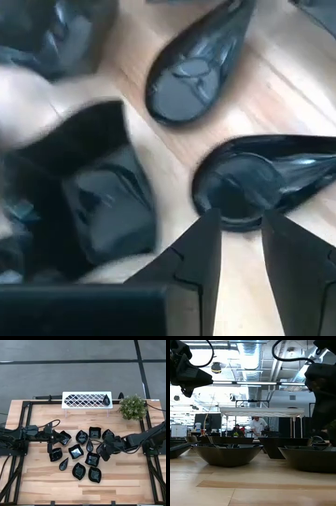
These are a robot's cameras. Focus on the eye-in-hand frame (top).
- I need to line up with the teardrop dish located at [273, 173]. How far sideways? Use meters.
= right 0.021
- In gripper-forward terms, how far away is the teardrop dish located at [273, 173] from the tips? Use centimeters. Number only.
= 5.3
